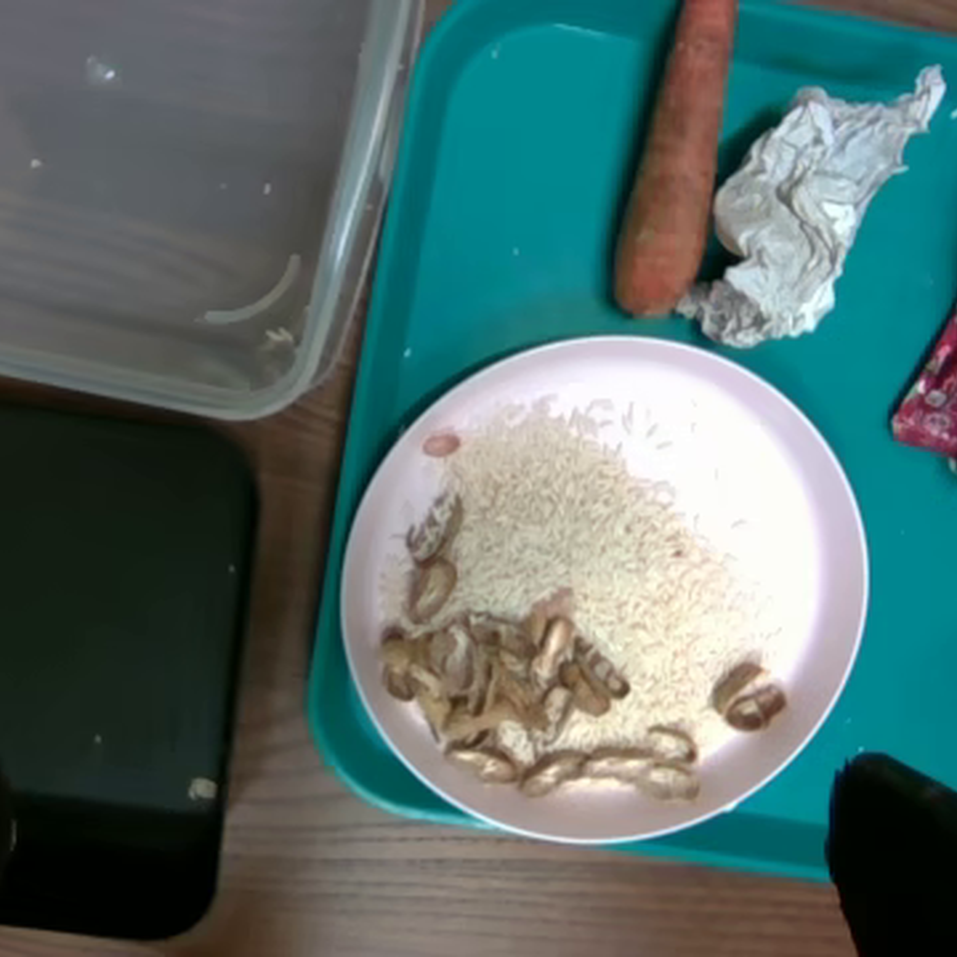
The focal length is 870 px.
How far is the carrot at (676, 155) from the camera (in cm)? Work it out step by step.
Real size ≈ 2.2 cm
Opposite edges: (644, 149), (714, 164)
Size in pixels = sqrt((714 - 644)^2 + (164 - 149)^2) = 72 px
Depth = focal length * real size / size in pixels = 870 * 2.2 / 72 = 26.6 cm
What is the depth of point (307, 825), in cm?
34.2
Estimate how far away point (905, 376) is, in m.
0.313
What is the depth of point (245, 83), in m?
0.287
